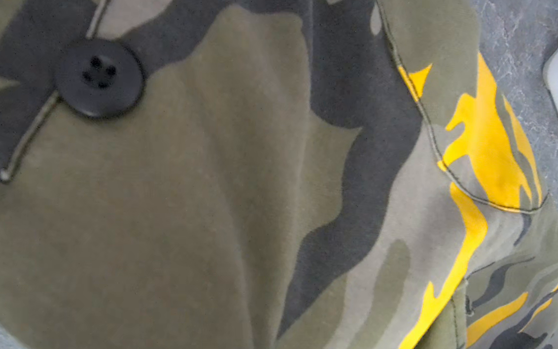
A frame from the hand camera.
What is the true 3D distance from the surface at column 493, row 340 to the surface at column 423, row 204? ~23.8 cm.
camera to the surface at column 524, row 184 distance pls ~25.5 cm.
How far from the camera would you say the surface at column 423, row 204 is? ~18.4 cm.
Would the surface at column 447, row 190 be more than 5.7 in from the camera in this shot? Yes.
